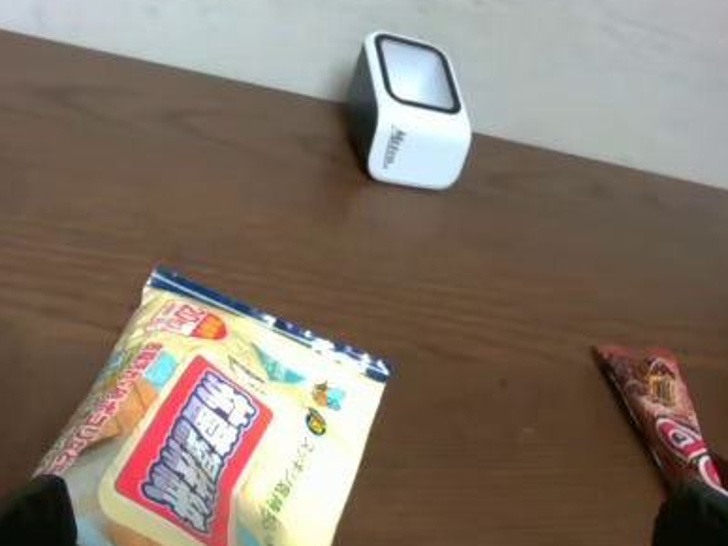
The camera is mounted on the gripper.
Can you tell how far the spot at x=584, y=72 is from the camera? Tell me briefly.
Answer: 670 mm or so.
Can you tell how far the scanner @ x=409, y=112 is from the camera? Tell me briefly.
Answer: 496 mm or so.
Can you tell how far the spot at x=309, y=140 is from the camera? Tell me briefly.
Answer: 544 mm or so.
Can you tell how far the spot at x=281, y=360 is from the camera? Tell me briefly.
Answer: 299 mm or so.
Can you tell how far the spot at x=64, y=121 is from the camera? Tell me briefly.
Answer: 442 mm or so.
